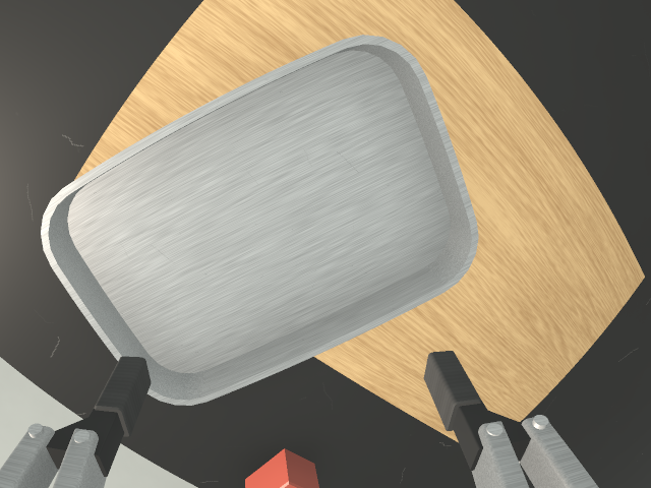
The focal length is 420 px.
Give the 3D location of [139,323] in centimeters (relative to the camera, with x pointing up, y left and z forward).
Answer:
(-5.4, 12.3, 25.9)

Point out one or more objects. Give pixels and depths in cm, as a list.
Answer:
- tray (269, 222): 25.3 cm

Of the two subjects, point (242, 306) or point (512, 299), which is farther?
point (512, 299)

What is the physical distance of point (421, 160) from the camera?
0.843 feet

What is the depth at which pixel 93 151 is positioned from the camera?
0.724 ft

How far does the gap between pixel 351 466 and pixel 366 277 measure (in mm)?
189

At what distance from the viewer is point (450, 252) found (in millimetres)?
272

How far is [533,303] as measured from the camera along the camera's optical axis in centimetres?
31.7

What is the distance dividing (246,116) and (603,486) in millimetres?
705

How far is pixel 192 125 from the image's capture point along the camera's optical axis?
0.739ft

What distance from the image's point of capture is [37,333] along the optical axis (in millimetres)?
251

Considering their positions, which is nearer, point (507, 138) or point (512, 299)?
point (507, 138)

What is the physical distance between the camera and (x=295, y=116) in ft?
0.769

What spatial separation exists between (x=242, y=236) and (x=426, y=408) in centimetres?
21.4

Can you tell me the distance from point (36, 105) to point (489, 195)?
0.987 feet

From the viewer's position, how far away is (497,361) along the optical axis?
0.331 metres

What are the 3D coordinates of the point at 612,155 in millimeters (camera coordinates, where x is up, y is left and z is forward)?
(72, -237, 288)
